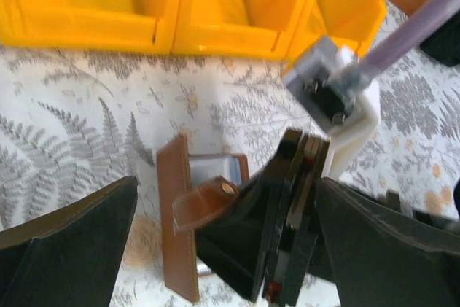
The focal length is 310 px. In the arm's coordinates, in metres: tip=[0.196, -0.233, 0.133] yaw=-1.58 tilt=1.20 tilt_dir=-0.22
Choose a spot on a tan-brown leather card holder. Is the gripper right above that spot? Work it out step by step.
Tan-brown leather card holder: pixel (192, 207)
Going straight down, the gripper lands at: (155, 204)
Gap right in the image ~ 0.003 m
Gap up in the image ~ -0.007 m
Image right, in the arm's axes = (cos(yaw), sin(yaw)) = (cos(-1.58), sin(-1.58)) = (-0.009, -1.000)
Image up, in the arm's axes = (-sin(yaw), cos(yaw)) = (1.000, -0.009)
Move = gap right * image right + gap up * image up = 0.003 * (-0.009, -1.000) + (-0.007) * (1.000, -0.009) = (-0.007, -0.003) m
Target = tip + move = (0.196, -0.233) + (-0.007, -0.003) = (0.189, -0.236) m
Distance to move = sqrt((-0.007)**2 + (-0.003)**2) = 0.008 m
Lined up (within 0.02 m)? 0.008 < 0.02, so yes
